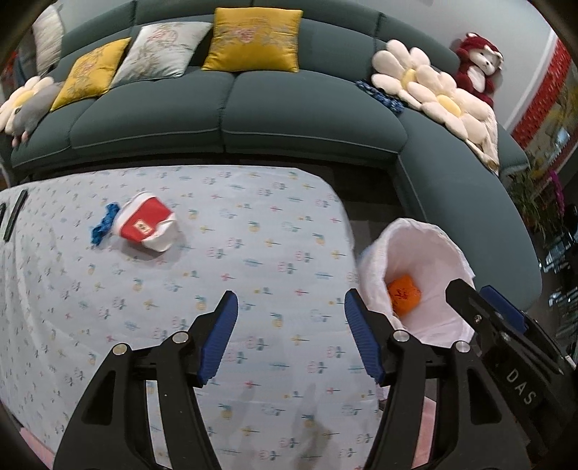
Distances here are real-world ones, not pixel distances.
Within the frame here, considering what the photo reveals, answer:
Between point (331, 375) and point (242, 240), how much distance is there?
0.717 ft

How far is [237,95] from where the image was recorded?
26.02 inches

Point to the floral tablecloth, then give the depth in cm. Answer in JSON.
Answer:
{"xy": [253, 253], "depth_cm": 30.5}

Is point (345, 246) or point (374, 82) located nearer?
point (345, 246)

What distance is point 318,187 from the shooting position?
0.395 meters

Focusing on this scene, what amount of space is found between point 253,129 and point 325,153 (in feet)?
0.944

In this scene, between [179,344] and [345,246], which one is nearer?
[179,344]

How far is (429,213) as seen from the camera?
2.003 feet

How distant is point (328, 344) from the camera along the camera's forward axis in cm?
25.4

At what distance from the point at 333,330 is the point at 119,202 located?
40.6cm

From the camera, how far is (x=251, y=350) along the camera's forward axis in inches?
9.31

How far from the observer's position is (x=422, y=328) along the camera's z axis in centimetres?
38.2

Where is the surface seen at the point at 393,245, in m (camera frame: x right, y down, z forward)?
(0.200, 0.021, 0.395)

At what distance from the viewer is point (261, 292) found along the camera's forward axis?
278mm

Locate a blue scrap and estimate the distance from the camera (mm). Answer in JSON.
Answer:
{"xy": [105, 224], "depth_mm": 265}

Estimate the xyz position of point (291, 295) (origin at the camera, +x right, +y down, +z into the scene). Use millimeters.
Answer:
(2, 79, 282)

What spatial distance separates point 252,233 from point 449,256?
0.380 m

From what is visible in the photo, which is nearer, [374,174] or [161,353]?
[161,353]

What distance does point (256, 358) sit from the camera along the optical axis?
232 mm

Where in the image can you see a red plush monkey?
(477, 69)
